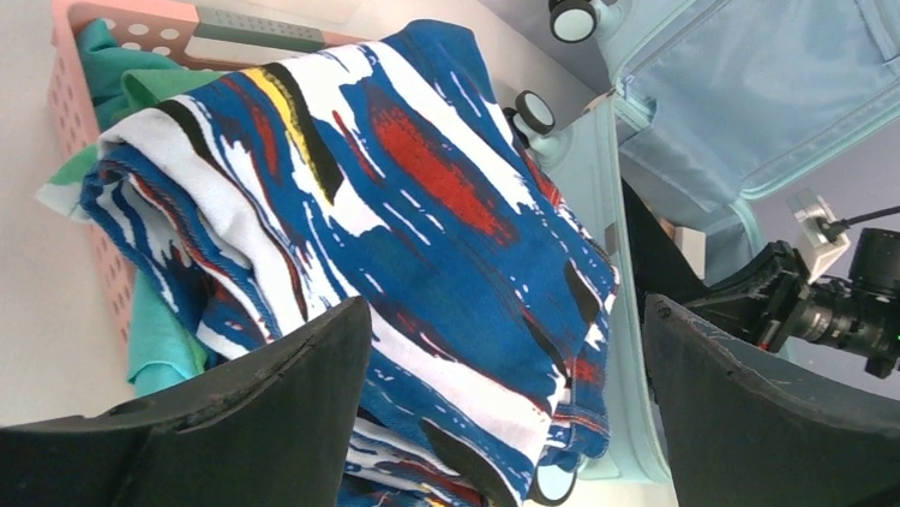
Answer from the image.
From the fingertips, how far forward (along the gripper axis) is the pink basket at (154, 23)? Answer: about 18.1 centimetres
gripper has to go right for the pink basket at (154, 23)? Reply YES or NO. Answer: NO
